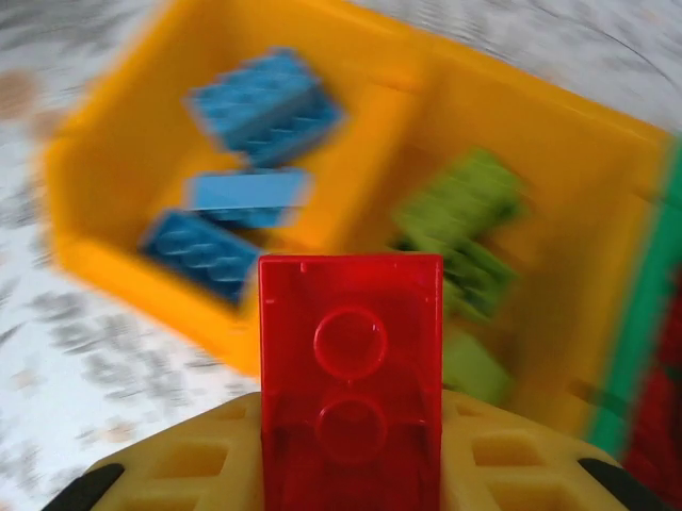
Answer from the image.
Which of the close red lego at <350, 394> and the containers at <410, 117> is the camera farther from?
containers

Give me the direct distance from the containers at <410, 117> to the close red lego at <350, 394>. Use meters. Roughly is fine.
0.15

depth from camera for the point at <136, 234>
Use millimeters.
239

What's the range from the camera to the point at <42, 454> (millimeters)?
213

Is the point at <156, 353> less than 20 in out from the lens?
yes

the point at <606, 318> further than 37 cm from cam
no

